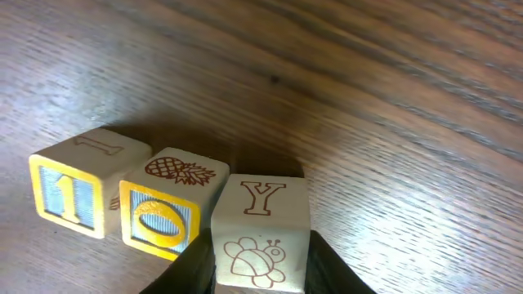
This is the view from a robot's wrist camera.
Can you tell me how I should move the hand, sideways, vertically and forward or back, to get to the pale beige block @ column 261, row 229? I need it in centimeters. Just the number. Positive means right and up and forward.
[0.1, 1.5, -0.9]
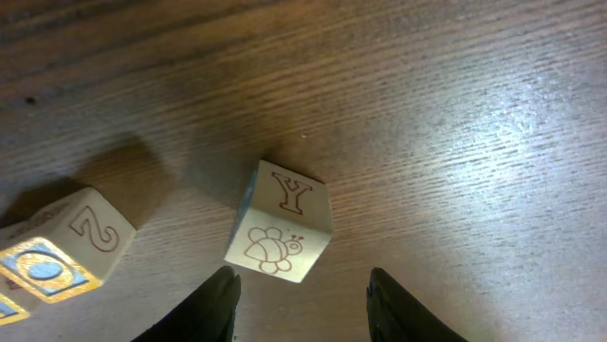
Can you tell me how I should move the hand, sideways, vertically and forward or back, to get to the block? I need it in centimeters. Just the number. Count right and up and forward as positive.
[-0.7, 1.1, 1.5]
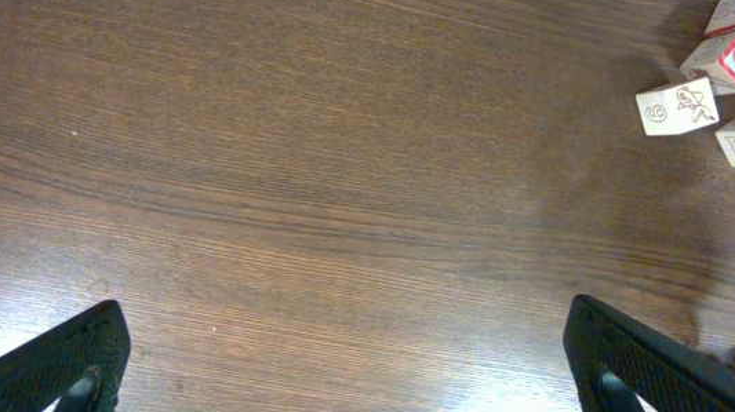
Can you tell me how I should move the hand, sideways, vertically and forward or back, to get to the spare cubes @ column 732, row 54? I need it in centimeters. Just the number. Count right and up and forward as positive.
[24.9, 1.0, 22.1]
